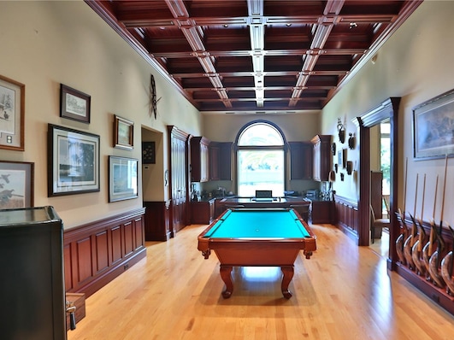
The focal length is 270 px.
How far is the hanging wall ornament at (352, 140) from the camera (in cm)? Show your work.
Endpoints: (351, 133), (351, 149)
True span ≈ 36.8 cm
Span in the image = 149 - 133 = 16 px
Depth = focal length · true span / span in the image = 270 · 36.8 / 16 = 621.0 cm
